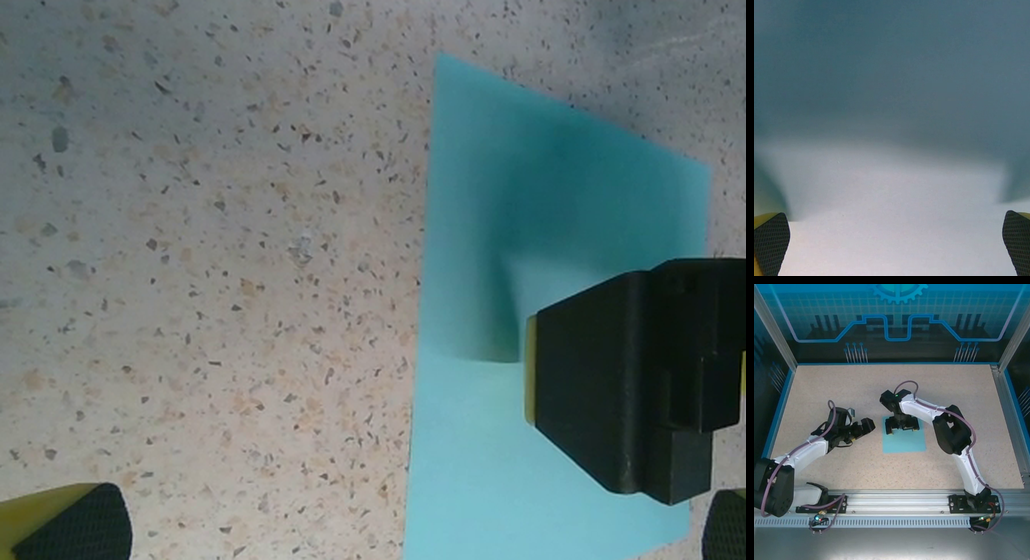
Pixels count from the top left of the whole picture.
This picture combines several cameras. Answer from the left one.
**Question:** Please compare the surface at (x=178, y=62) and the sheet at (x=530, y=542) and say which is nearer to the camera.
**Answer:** The surface at (x=178, y=62)

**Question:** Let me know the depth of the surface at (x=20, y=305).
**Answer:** 13.1 cm

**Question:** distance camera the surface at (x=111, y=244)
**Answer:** 14.1 cm

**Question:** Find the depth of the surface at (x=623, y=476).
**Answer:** 15.3 cm

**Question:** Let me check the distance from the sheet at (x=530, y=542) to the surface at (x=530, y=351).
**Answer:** 9.2 cm

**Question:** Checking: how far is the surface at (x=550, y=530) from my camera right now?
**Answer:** 23.6 cm

